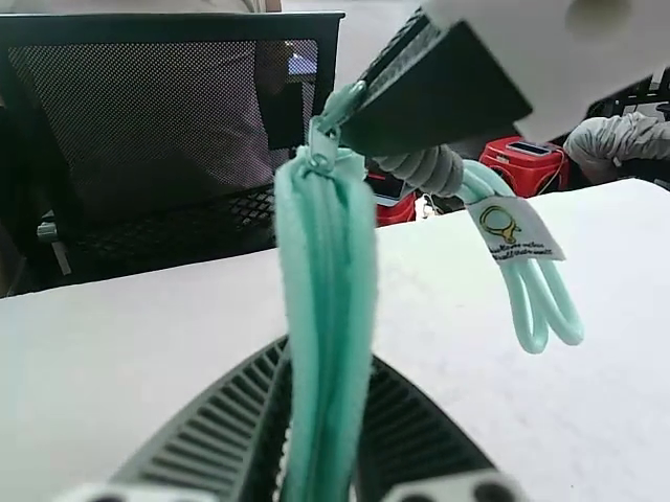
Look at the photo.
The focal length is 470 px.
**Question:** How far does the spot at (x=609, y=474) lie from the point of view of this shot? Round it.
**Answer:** The spot at (x=609, y=474) sits about 28 centimeters away.

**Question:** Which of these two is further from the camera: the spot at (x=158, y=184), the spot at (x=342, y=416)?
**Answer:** The spot at (x=158, y=184) sits farther back.

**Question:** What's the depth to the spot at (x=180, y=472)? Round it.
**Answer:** Its depth is about 9 centimeters.

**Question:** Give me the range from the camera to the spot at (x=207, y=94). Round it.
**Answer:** I'd say 67 centimeters.

